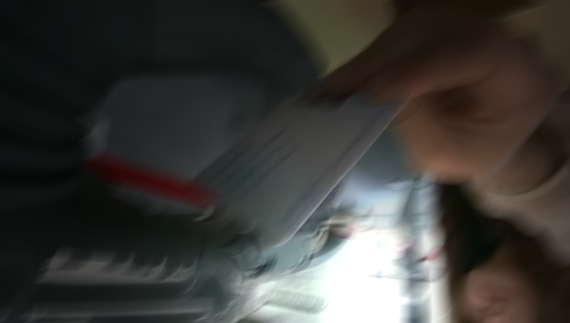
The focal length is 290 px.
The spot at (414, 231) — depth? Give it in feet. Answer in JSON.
{"result_ft": 10}
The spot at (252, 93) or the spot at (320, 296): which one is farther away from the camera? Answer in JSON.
{"result": "spot at (320, 296)"}
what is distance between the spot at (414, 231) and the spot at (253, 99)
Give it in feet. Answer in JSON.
{"result_ft": 9}
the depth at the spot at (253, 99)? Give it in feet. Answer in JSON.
{"result_ft": 4}
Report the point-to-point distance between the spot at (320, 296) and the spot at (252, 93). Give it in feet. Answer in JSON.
{"result_ft": 13}
